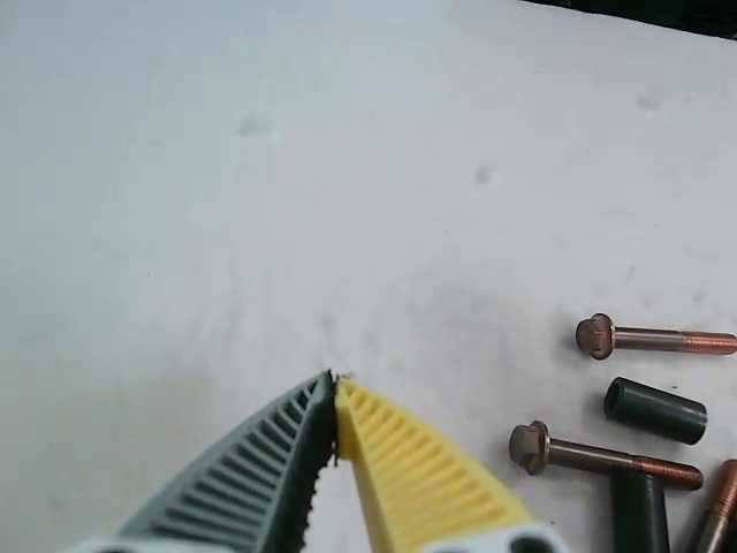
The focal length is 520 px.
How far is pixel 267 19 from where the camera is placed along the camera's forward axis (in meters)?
0.404

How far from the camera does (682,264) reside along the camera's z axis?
10.70 inches

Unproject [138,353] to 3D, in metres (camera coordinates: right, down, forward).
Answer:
(-0.106, 0.033, 0.239)

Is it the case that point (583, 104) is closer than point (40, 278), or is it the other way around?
point (40, 278)

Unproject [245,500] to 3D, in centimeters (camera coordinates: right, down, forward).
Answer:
(-2.1, 3.6, 8.6)

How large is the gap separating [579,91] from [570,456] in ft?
0.846

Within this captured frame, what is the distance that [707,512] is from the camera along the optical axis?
204 millimetres

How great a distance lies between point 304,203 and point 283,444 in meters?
0.211

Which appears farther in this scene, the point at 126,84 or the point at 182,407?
the point at 126,84

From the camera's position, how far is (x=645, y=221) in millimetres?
288

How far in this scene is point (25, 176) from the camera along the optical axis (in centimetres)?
30.5

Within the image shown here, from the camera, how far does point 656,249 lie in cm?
27.7

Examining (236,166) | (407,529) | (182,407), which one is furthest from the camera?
(236,166)

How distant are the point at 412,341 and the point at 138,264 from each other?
146 mm

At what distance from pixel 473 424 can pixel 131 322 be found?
0.166m

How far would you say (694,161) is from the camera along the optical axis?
1.037 ft

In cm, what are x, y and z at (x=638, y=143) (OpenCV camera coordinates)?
(16.7, -8.5, 32.6)

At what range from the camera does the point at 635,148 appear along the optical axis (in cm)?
32.4

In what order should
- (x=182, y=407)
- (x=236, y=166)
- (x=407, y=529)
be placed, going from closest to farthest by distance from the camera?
1. (x=407, y=529)
2. (x=182, y=407)
3. (x=236, y=166)

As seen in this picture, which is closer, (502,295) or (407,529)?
(407,529)

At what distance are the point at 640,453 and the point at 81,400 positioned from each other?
0.784ft

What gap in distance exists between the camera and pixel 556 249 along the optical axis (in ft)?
0.906

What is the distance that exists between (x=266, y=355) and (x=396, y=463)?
0.151 metres
